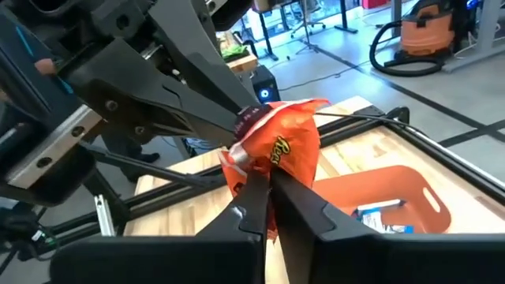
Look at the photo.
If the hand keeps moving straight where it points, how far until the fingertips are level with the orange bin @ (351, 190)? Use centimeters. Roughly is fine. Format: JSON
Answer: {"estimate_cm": 32}
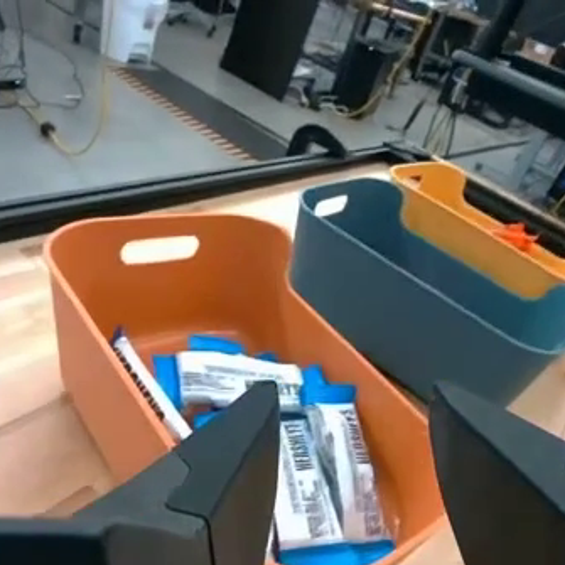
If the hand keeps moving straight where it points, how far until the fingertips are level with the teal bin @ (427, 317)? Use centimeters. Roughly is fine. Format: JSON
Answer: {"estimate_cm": 22}
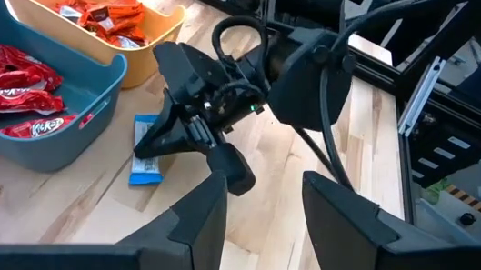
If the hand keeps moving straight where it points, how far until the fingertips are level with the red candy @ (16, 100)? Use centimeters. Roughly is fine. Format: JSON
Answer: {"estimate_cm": 21}
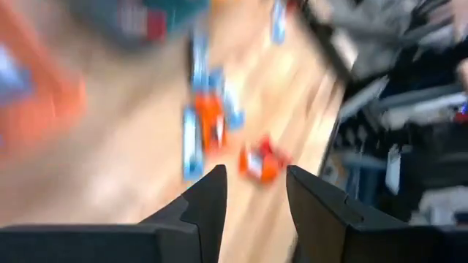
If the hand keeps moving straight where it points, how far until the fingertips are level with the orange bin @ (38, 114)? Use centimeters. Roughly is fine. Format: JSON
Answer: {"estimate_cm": 13}
